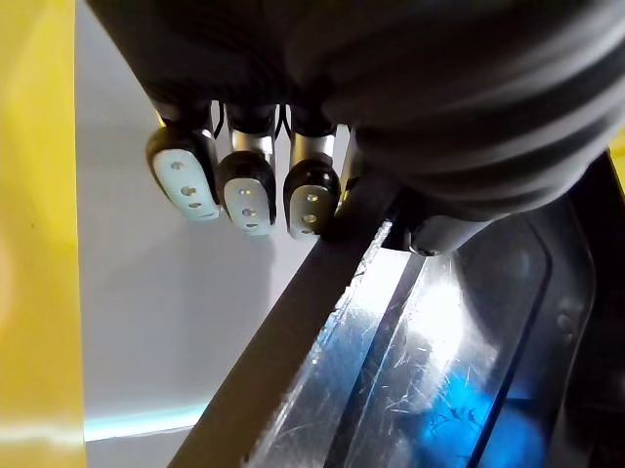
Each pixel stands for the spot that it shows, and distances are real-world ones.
Operator: Calculate the distance from point (164,352) to point (302,97). Tell me briefly.
Robot: Close to 65 cm.
Operator: Would you say point (248,114) or point (302,97) is farther from the camera? Answer in a sentence.
Robot: Point (248,114) is the more distant one.
Operator: How do point (145,401) and point (495,354) compare, which is closer to the camera? Answer in a sentence.
Robot: I'd say point (495,354).
Operator: Assess if point (462,292) is at a larger distance from the camera than point (164,352).
Robot: No.
Operator: What is the distance between point (248,114) and point (229,442), measured point to point? Tell me briefly.
Robot: Just about 9 cm.
Operator: How far would I have to move to get from point (495,354) to point (145,401) in a straight line? Answer in a sentence.
Robot: They're about 64 cm apart.
